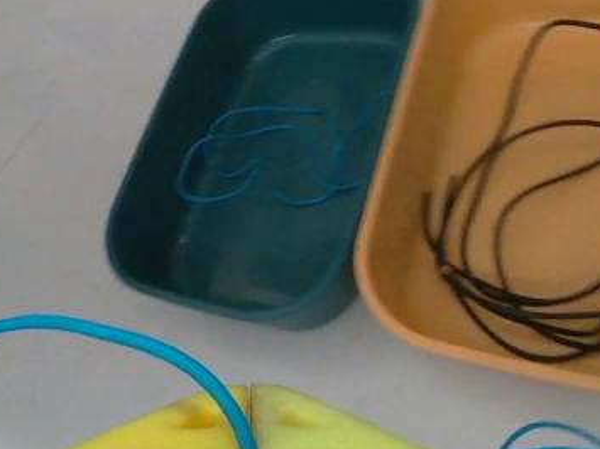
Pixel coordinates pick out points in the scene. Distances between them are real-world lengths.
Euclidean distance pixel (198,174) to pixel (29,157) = 19.4 centimetres
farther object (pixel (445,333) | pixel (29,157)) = pixel (29,157)
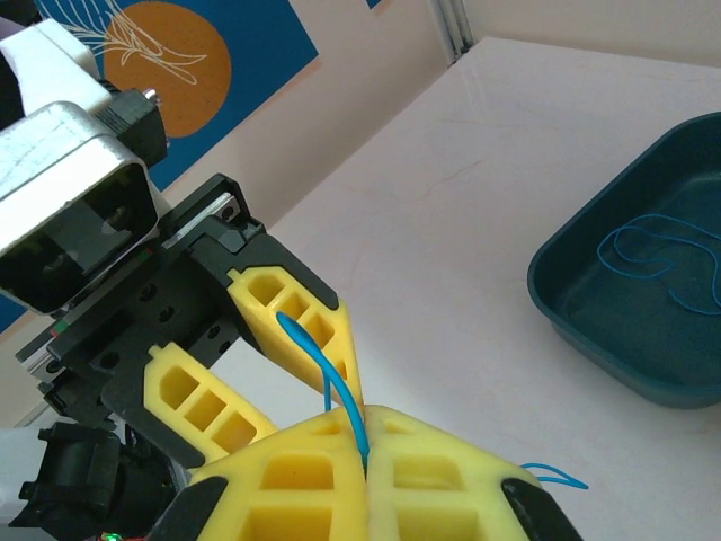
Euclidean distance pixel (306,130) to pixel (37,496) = 56.9 centimetres
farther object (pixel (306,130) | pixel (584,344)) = pixel (306,130)
